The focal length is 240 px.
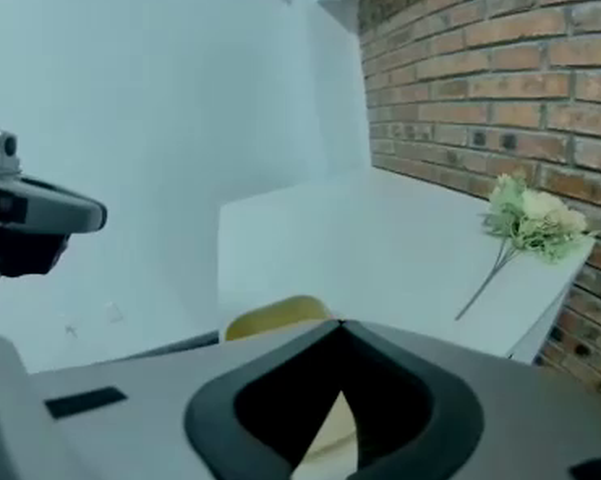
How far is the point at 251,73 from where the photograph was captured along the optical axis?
803mm

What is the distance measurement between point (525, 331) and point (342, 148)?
2.734ft

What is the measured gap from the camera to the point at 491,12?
265 millimetres

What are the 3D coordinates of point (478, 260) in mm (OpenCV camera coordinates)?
(276, 40, 323)

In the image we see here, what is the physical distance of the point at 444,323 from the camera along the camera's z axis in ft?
0.840

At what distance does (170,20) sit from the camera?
0.655 m

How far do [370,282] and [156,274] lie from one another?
1.005 metres

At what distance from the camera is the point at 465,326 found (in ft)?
0.793

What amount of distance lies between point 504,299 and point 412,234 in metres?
0.217

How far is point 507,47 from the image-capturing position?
27.6cm

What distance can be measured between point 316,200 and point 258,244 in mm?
248

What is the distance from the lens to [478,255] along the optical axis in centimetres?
33.2

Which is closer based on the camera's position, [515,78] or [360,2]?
[515,78]

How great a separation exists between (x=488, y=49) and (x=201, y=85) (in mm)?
908

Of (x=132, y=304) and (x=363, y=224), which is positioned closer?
(x=363, y=224)

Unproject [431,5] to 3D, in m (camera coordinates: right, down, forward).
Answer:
(0.304, -0.583, 0.386)

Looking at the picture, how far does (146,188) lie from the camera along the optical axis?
35.04 inches

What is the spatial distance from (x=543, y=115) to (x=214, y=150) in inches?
39.28

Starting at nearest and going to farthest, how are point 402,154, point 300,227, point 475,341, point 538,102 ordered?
1. point 475,341
2. point 538,102
3. point 300,227
4. point 402,154

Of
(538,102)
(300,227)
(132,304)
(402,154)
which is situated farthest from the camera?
(132,304)

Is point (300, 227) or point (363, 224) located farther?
point (300, 227)

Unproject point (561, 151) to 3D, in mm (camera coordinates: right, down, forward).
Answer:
(460, -145, 266)

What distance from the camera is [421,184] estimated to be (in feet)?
2.129
